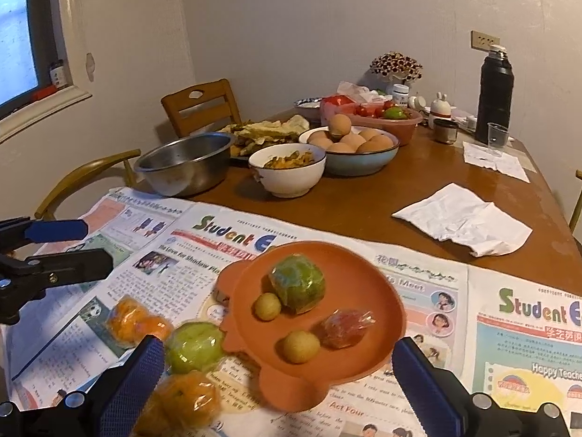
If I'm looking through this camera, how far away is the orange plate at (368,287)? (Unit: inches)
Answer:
I'd estimate 9.8 inches.
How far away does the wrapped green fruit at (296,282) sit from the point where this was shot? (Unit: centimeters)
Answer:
23.0 centimeters from the camera.
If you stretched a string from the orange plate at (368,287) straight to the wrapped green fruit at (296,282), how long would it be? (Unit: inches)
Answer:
About 2.7 inches, straight-line.
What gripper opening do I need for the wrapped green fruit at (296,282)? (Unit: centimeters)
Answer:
Just about 4.1 centimeters.
